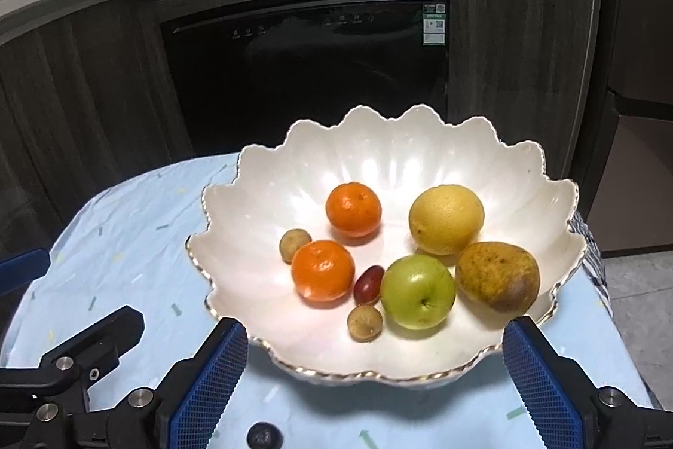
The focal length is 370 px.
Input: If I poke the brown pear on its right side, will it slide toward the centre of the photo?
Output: yes
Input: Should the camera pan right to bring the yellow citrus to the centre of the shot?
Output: yes
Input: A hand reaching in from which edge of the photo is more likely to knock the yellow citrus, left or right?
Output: right
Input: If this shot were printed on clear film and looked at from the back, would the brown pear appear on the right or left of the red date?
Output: left
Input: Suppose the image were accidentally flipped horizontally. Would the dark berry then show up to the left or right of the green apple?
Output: right
